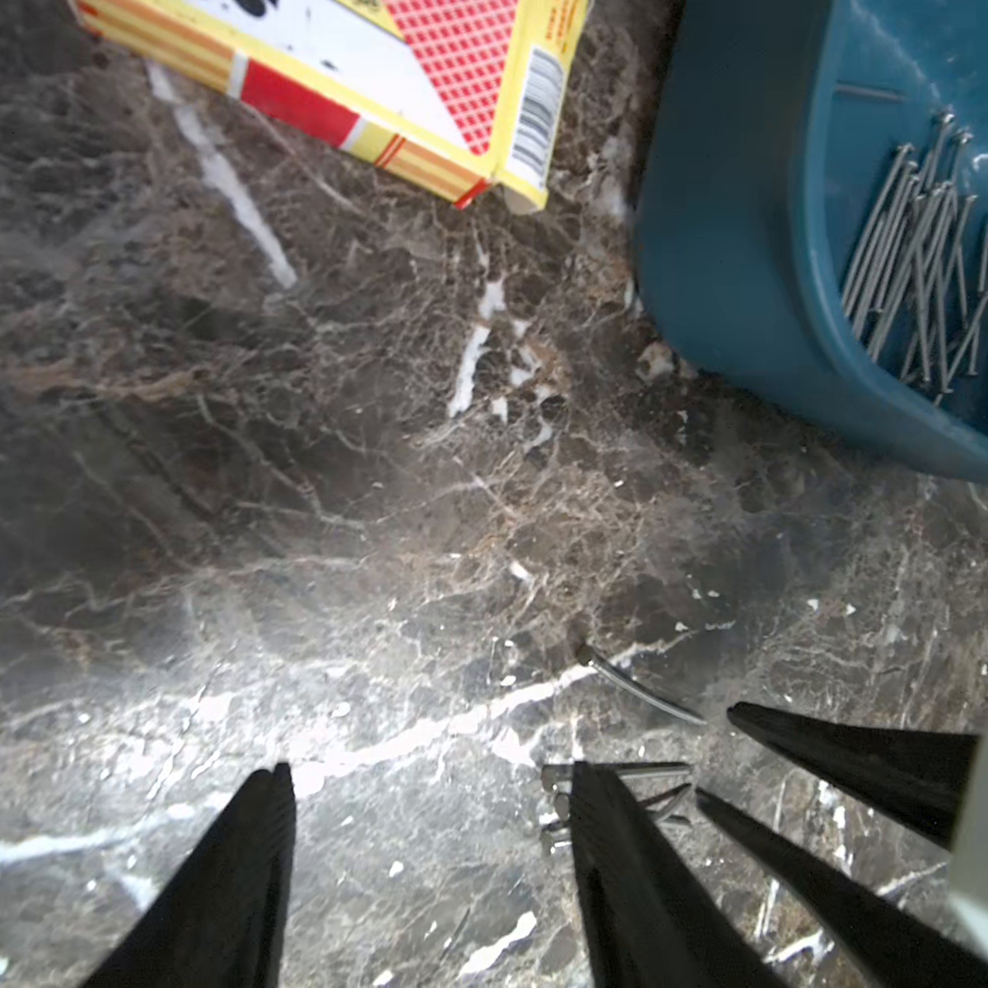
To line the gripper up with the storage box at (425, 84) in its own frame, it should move 0.2 centimetres left and 10.6 centimetres up.
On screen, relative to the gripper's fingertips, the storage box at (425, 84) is higher.
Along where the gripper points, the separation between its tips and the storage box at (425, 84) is 8.7 centimetres.
